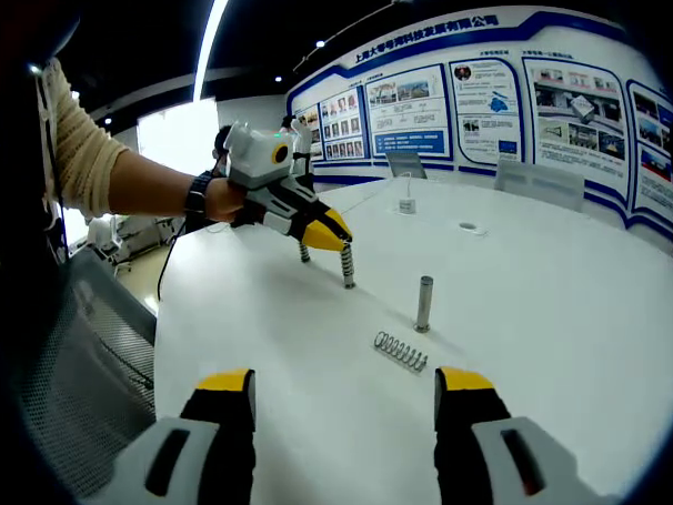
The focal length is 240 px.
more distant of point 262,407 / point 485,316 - Point 485,316
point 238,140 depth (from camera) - 23cm
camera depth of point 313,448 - 12cm
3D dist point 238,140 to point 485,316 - 33cm
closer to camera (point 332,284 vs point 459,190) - Point 332,284
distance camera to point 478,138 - 167cm
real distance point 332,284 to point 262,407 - 19cm
